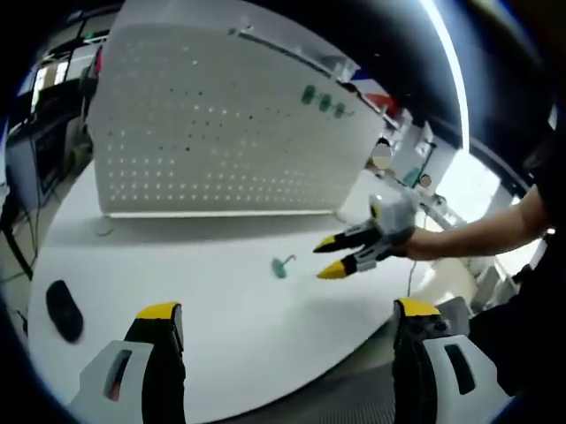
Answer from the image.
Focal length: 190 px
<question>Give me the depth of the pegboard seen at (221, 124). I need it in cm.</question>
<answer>29.2 cm</answer>
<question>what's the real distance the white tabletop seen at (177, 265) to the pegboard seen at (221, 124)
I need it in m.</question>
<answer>0.258 m</answer>
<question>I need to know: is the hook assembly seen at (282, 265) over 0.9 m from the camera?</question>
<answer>no</answer>
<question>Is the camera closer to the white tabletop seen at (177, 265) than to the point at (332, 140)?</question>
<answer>yes</answer>
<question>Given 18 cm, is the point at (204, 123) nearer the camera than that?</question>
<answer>no</answer>
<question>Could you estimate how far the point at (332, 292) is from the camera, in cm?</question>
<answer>35.3 cm</answer>
